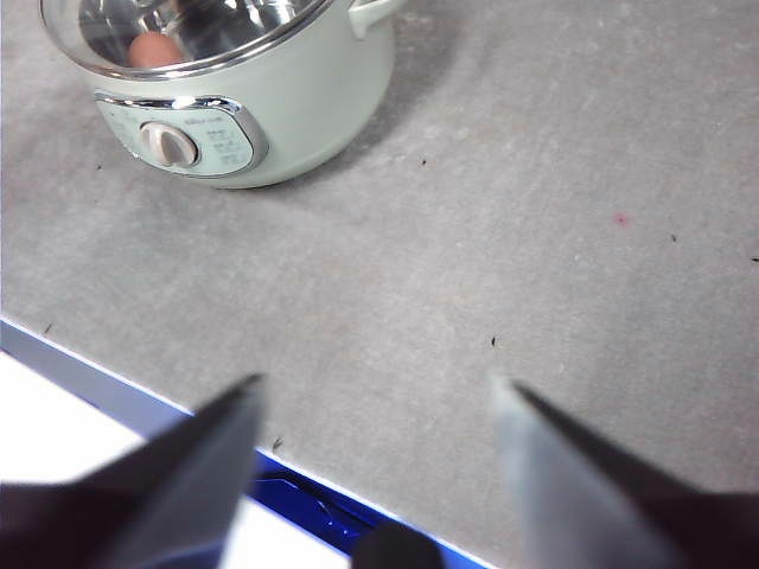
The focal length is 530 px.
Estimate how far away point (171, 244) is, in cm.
43.7
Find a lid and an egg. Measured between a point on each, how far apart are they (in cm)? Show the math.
Lid: at (116, 38), depth ~ 41.4 cm
Egg: at (151, 50), depth ~ 41.4 cm
Offset in the image plane ~ 2.9 cm
Depth offset = 41.4 - 41.4 = 0.0 cm
Straight-line distance = sqrt(offset in the image plane**2 + depth offset**2) = sqrt(2.9**2 + 0.0**2) = 2.9 cm
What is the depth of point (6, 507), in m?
0.055
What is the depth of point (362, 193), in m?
0.433
